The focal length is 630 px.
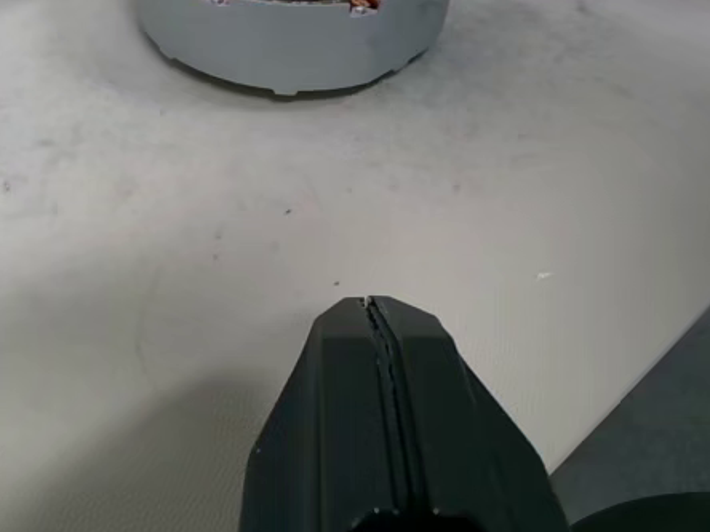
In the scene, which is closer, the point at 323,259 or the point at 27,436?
the point at 27,436

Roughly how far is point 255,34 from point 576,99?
93 millimetres

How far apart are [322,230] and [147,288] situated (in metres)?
0.040

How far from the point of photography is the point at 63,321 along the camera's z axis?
12.0cm

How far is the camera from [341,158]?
0.157 m

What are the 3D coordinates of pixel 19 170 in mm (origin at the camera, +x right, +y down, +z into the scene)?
(-79, -23, 144)

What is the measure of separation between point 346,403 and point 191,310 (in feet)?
0.217

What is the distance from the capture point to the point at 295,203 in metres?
0.146

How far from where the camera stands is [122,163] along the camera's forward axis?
0.485 feet

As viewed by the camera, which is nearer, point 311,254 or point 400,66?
point 311,254

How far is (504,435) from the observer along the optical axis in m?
0.068

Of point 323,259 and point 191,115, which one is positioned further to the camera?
point 191,115

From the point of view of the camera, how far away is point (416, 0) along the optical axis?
0.162 m

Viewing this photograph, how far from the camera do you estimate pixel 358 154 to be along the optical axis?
0.520ft

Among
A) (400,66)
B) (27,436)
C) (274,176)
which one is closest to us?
(27,436)

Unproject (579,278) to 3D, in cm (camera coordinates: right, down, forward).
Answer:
(4.9, 0.3, 14.1)

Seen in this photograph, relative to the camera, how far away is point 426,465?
6.1 cm

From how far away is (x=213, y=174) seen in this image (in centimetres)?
14.9

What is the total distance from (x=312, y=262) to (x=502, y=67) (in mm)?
94

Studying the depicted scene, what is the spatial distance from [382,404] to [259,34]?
112 mm

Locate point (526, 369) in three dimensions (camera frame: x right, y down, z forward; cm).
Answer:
(3.3, 2.0, 12.6)

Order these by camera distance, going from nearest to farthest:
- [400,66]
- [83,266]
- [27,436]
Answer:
1. [27,436]
2. [83,266]
3. [400,66]

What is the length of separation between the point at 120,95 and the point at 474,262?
0.101m
